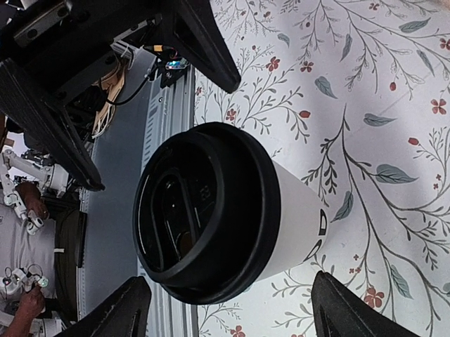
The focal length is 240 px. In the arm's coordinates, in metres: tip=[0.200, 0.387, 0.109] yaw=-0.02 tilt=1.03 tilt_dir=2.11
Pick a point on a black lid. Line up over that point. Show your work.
Black lid: pixel (200, 208)
Going straight down, the gripper lands at: (229, 289)
Gap right in the picture ≈ 0.003 m
Gap up in the picture ≈ 0.033 m
Picture right, in the arm's axes = (cos(yaw), sin(yaw)) = (cos(-0.02), sin(-0.02)) = (1.000, -0.020)
Picture up, in the arm's axes = (-sin(yaw), cos(yaw)) = (0.020, 1.000)
Move = gap right × picture right + gap up × picture up = 0.003 × (1.000, -0.020) + 0.033 × (0.020, 1.000) = (0.004, 0.033) m
Target = tip + move = (0.200, 0.387) + (0.004, 0.033) = (0.204, 0.420) m
Length of the move = √(0.004² + 0.033²) = 0.033 m
Lined up before moving (within 0.02 m)? 0.033 ≥ 0.02, so no
